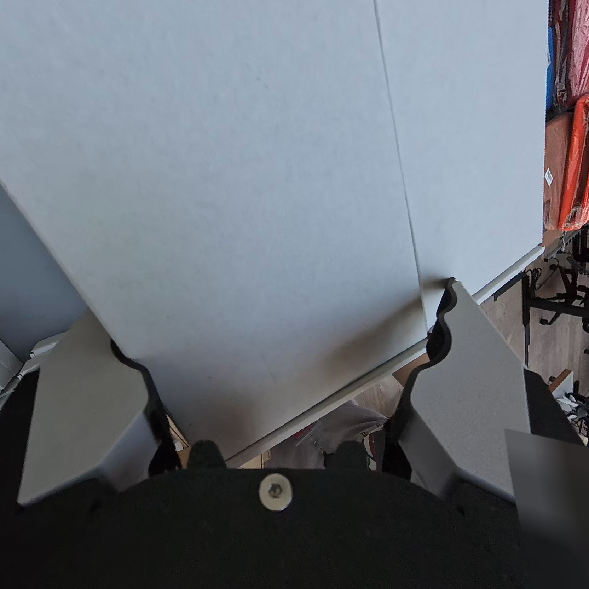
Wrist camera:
Of the spot at pixel (248, 95) and the spot at pixel (451, 279), the lower depth value goes to the spot at pixel (248, 95).
Of the spot at pixel (280, 496) and the spot at pixel (386, 428), the lower depth value goes to the spot at pixel (280, 496).
Of the spot at pixel (489, 70) and the spot at pixel (330, 110), the lower depth value goes to the spot at pixel (330, 110).
The spot at pixel (148, 431) has a depth from the camera of 67 millimetres.
The 3D distance between the spot at pixel (280, 496) and the spot at pixel (248, 95) comes to 88 millimetres.
Measured point to point, the spot at pixel (451, 279) and the spot at pixel (148, 431) are 124 millimetres apart.
